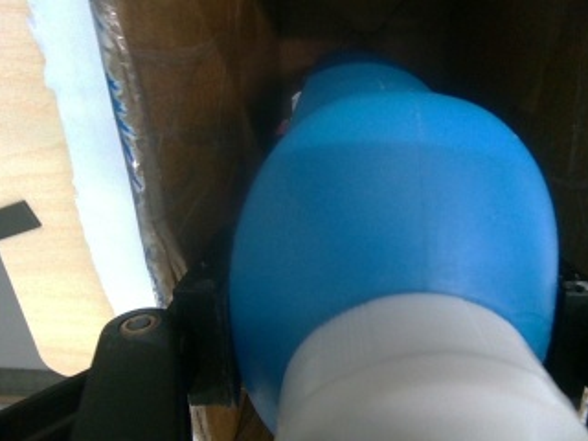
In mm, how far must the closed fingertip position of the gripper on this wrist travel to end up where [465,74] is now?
118

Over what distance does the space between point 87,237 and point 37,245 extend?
0.171 feet

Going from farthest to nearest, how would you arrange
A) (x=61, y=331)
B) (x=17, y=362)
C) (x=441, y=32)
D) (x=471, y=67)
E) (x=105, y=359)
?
(x=17, y=362)
(x=61, y=331)
(x=441, y=32)
(x=471, y=67)
(x=105, y=359)

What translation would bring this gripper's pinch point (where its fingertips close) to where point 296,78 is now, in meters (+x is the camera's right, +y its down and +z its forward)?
(-0.017, -0.086, 0.108)

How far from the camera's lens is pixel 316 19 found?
0.682 feet

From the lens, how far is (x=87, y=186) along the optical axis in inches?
10.37

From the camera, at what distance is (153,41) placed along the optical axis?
0.249ft

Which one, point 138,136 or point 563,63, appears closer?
point 138,136

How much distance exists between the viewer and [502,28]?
14.1 cm

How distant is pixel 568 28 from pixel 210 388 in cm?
12.3

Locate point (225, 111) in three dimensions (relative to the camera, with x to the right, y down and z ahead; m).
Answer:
(-0.020, -0.032, 0.118)

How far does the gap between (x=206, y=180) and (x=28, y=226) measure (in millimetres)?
255

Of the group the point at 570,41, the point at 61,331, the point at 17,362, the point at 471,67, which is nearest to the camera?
the point at 570,41

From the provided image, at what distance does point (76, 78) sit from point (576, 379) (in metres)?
0.264

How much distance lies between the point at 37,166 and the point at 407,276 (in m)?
0.288

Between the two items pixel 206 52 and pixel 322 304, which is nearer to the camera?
pixel 322 304

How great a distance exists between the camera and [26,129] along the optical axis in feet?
0.874

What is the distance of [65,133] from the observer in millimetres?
254

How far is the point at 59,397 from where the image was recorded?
0.224 feet

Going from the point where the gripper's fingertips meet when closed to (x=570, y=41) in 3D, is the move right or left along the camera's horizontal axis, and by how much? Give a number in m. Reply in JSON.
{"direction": "right", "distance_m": 0.052}

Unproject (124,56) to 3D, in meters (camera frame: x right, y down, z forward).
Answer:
(-0.028, -0.027, 0.068)

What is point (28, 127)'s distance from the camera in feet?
0.871

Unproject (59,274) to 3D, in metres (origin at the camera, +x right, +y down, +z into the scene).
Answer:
(-0.175, 0.041, 0.313)

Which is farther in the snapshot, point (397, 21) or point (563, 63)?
point (397, 21)

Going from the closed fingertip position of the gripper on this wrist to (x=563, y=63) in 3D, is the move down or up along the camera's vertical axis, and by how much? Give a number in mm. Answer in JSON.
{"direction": "up", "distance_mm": 50}

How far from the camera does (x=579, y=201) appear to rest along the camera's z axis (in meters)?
0.091

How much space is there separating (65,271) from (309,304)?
0.990 ft
